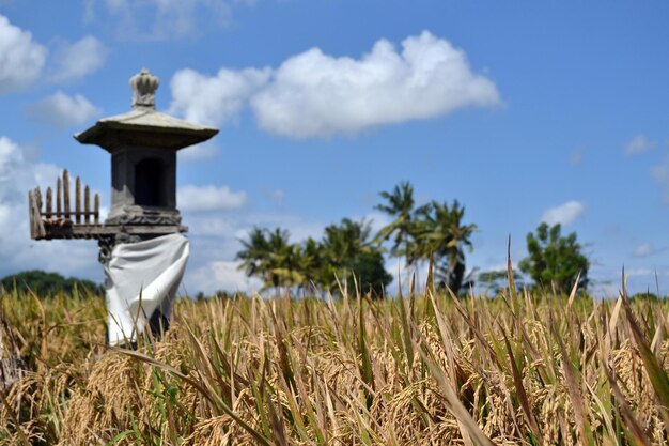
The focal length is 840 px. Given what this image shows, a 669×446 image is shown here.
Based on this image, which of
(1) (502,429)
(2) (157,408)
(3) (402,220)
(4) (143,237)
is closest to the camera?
(1) (502,429)

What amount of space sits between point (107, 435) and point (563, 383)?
8.43 feet

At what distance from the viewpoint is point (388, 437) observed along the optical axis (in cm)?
265

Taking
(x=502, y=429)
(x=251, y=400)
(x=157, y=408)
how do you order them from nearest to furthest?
(x=502, y=429)
(x=251, y=400)
(x=157, y=408)

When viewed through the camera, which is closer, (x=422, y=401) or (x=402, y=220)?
(x=422, y=401)

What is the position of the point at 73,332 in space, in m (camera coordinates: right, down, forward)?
(-2.29, 0.96, 7.41)

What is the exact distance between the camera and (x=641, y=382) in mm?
3000

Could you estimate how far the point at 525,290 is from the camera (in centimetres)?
383

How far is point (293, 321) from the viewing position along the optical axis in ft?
15.7

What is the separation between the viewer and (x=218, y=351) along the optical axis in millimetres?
3477

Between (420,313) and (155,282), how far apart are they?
3.29 metres

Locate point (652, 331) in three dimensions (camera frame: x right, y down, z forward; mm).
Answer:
(1389, 471, 3689)

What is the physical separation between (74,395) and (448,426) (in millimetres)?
2721

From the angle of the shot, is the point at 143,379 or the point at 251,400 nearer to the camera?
the point at 251,400

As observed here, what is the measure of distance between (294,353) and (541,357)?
101 centimetres

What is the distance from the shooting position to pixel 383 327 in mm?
3570

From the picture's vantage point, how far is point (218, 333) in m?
4.55

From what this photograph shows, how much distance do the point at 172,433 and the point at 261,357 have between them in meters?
0.52

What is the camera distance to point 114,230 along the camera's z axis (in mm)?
11984

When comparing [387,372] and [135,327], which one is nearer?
[387,372]

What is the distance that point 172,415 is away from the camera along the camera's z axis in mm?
3445

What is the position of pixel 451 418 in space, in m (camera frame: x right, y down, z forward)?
(0.39, 0.65, 2.79)

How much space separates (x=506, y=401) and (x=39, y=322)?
18.5 feet
